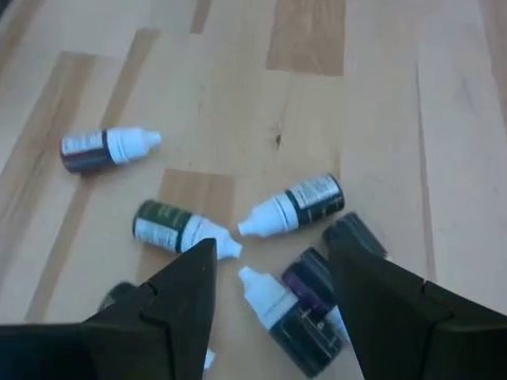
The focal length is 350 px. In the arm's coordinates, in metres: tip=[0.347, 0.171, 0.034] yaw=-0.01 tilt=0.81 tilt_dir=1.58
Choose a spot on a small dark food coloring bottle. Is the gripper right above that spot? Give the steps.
Small dark food coloring bottle: pixel (306, 338)
Going straight down, the gripper lands at: (268, 276)
Error right in the picture ~ 0.013 m
Error up in the picture ~ -0.024 m
Picture right, in the arm's axes = (cos(yaw), sin(yaw)) = (cos(-0.01), sin(-0.01)) = (1.000, -0.010)
Picture up, in the arm's axes = (-sin(yaw), cos(yaw)) = (0.010, 1.000)
Move = error right * picture right + error up * picture up = 0.013 * (1.000, -0.010) + (-0.024) * (0.010, 1.000) = (0.013, -0.024) m
New position = tip + move = (0.347, 0.171) + (0.013, -0.024) = (0.360, 0.147) m
Distance to move = sqrt(0.013**2 + (-0.024)**2) = 0.027 m
Lined up (within 0.02 m)? 0.027 >= 0.02, so no
